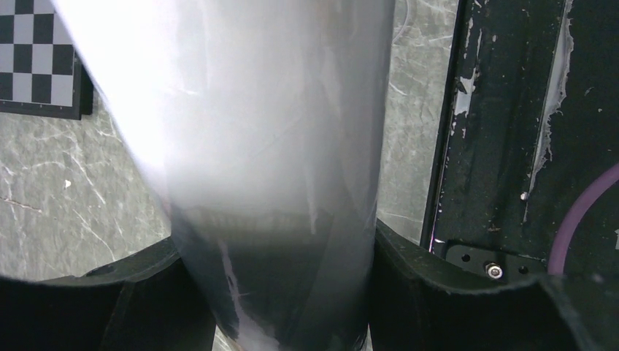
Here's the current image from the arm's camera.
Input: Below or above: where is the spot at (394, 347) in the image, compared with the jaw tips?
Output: below
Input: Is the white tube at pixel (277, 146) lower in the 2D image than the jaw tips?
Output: no
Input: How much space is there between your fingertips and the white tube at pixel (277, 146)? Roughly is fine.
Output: 9cm
